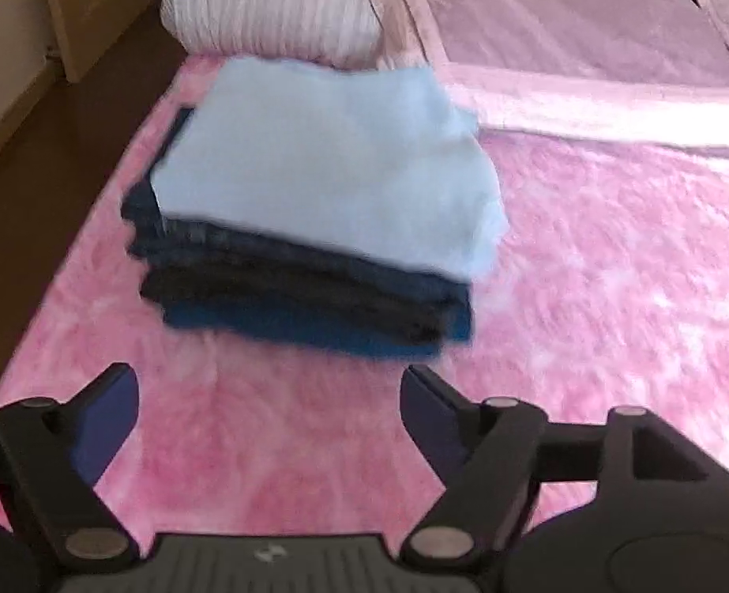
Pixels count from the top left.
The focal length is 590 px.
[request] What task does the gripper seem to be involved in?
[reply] It seems to be folding or stacking laundry, or handling a finished stack.
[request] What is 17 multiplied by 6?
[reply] 17 multiplied by 6 is 102.
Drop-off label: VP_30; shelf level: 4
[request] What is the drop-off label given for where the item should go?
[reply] The drop-off label is VP_30.
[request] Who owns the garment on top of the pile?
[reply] The photo can't show who owns it, so I can't tell.
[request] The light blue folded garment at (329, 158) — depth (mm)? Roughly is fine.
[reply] around 469 mm
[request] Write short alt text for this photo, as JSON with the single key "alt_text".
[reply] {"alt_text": "A robot gripper in front of a neat stack of folded fabric on a pink patterned surface."}
